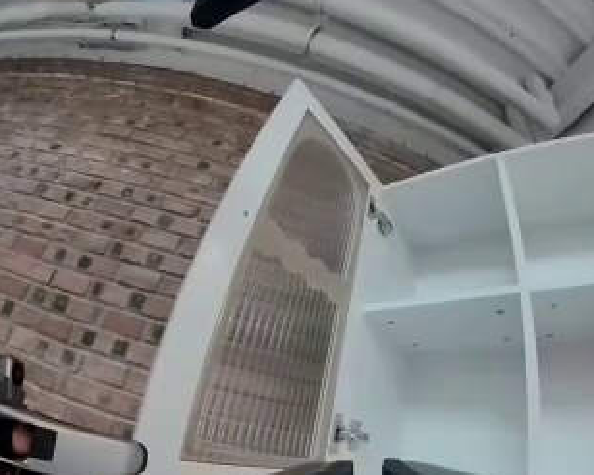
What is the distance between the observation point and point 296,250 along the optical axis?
0.42 meters

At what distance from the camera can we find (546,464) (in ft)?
0.96

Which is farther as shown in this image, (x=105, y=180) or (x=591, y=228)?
(x=105, y=180)

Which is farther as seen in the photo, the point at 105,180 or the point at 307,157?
the point at 105,180

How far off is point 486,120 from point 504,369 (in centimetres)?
101.0

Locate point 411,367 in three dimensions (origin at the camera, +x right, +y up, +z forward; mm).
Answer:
(257, -292, 579)

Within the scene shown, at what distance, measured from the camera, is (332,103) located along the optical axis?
127.8cm

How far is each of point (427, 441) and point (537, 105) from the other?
4.073 ft

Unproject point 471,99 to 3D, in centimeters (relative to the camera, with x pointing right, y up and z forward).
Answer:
(74.1, 66.6, 115.9)

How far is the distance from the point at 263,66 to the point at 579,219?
122.1 centimetres

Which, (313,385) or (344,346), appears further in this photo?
(344,346)

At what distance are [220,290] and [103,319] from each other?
0.54 m

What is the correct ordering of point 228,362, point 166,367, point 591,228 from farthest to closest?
point 591,228 > point 228,362 > point 166,367

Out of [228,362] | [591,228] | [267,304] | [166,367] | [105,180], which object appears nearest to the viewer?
[166,367]

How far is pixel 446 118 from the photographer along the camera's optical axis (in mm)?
1124

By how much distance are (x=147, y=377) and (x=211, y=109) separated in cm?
97.4

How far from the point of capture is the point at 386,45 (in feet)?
3.49

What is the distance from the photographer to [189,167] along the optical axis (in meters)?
0.97

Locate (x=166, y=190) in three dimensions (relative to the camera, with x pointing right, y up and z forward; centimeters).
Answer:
(-39.5, 15.1, 90.6)

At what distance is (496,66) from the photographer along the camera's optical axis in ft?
3.89

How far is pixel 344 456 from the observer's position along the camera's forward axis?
353 millimetres

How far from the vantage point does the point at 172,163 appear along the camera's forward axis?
970 millimetres

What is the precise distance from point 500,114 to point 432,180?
43.08 inches
